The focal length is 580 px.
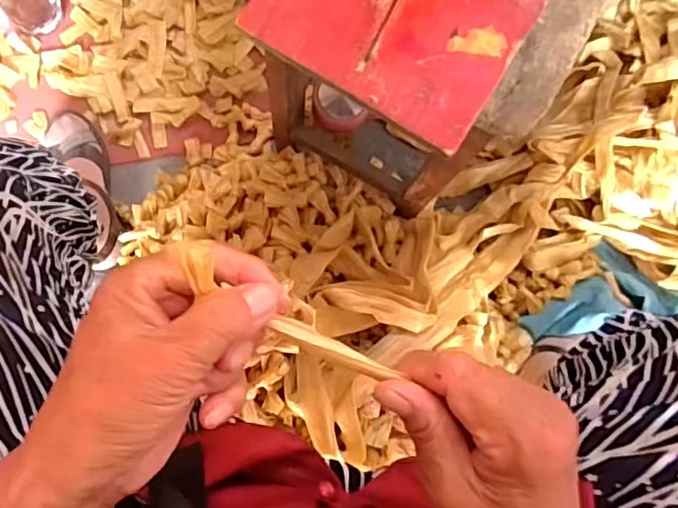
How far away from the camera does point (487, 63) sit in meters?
0.38

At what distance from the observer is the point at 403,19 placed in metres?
0.38

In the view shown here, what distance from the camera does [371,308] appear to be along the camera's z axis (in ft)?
2.07

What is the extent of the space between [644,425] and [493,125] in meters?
0.20

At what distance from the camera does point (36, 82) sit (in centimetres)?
78.9

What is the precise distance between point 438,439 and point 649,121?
628 mm

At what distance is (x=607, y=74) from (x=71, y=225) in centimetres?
69.1

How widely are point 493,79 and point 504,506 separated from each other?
0.25 m

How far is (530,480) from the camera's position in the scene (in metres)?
0.24

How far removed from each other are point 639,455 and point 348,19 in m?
0.31

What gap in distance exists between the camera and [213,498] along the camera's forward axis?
0.32m

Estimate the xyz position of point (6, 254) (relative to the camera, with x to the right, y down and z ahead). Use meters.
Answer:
(-0.203, 0.000, 0.334)

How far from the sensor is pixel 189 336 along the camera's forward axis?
0.22 metres

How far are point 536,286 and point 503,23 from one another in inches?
18.28

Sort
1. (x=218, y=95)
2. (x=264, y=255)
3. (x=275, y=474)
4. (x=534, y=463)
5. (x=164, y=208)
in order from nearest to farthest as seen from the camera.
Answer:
(x=534, y=463) → (x=275, y=474) → (x=264, y=255) → (x=164, y=208) → (x=218, y=95)

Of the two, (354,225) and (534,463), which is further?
(354,225)

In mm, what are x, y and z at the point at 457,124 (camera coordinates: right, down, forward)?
(74, -83, 373)

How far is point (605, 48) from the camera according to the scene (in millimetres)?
794

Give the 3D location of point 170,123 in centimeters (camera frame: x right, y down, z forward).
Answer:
(-24.0, -18.7, 79.4)

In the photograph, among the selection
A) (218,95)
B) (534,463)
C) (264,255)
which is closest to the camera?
(534,463)

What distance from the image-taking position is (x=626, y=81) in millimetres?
768

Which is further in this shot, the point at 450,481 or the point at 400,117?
the point at 400,117

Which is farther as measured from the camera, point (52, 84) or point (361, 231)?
point (52, 84)
